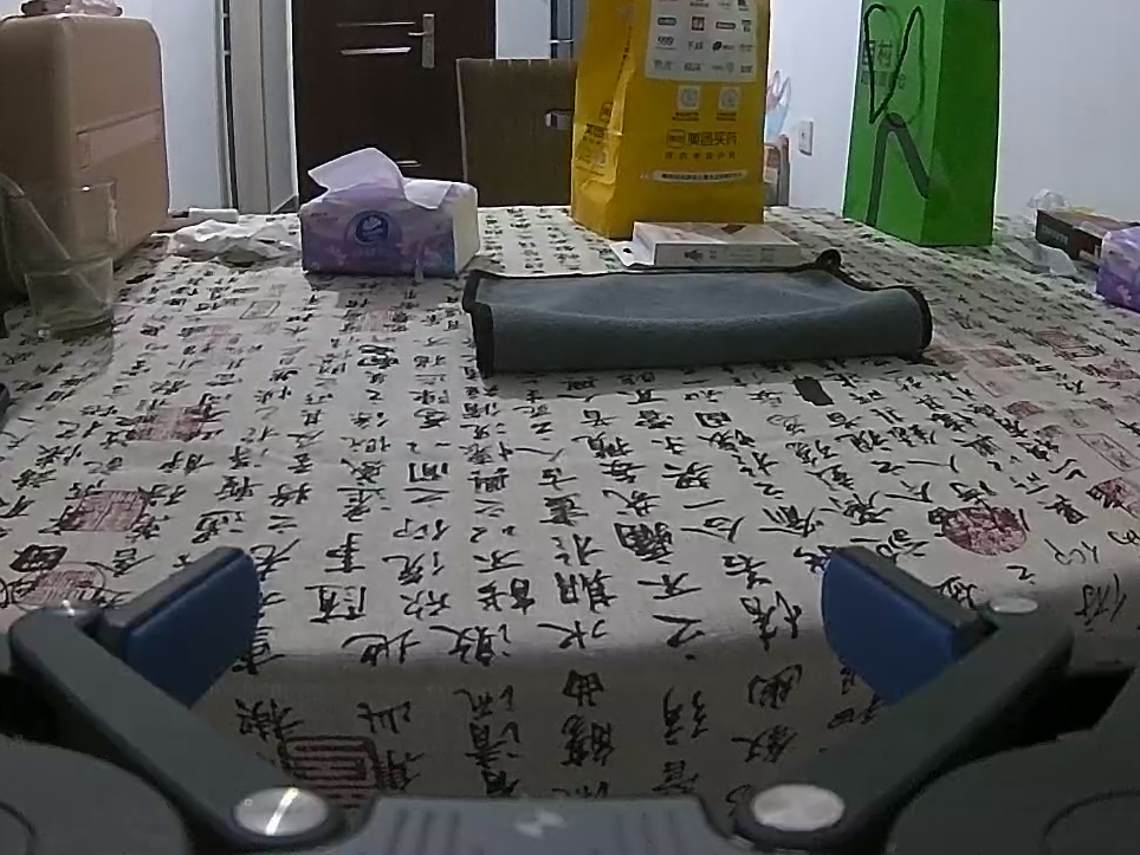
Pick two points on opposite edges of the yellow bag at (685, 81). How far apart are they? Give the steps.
True size ≈ 19.2 cm
Edge pixels: (576, 78), (765, 84)
Apparent size = sqrt((765 - 576)^2 + (84 - 78)^2) = 189 px
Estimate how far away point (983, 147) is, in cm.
82.7
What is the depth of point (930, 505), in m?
0.352
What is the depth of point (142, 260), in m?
0.785
